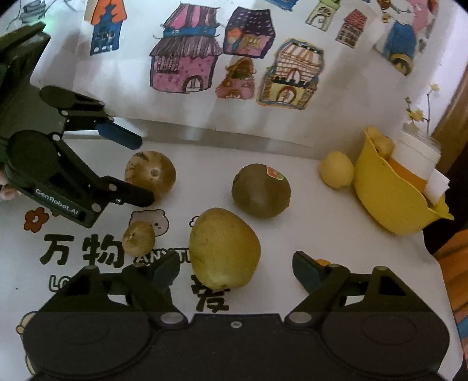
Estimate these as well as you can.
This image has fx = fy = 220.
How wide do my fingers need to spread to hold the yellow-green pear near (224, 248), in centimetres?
5.4
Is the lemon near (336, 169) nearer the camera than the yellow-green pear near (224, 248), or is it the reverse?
yellow-green pear
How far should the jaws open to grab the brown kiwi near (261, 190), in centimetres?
6.3
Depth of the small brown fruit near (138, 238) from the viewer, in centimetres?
15.7
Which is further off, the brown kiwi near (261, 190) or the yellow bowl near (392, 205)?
yellow bowl
